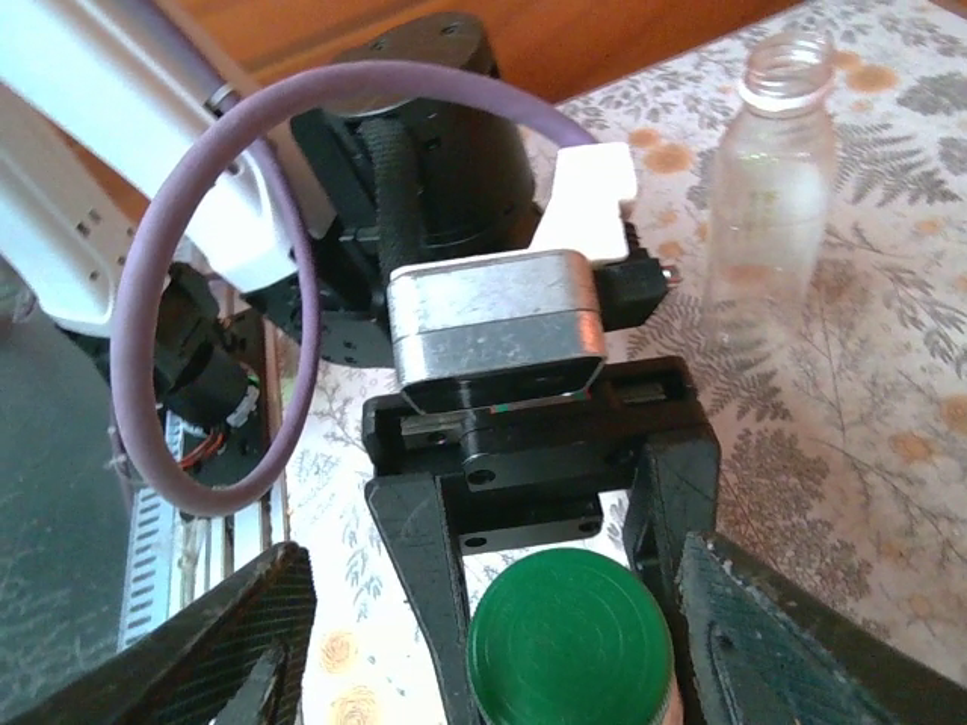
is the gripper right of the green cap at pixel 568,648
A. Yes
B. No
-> B
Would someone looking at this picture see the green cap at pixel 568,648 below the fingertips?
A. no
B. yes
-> B
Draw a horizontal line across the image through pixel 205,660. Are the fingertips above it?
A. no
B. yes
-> B
